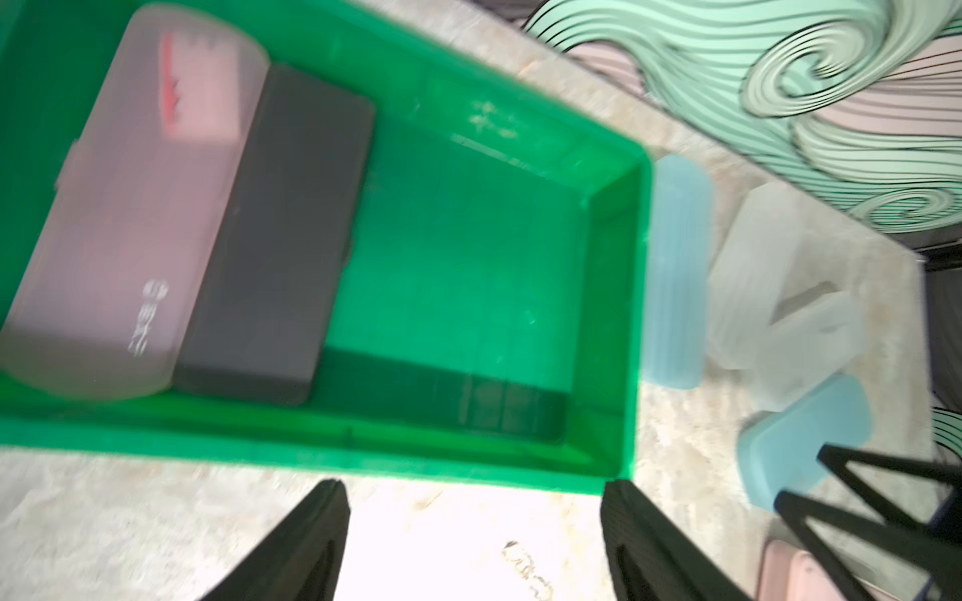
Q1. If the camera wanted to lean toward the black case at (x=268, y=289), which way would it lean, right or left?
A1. left

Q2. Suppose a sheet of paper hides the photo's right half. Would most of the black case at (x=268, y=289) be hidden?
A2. no

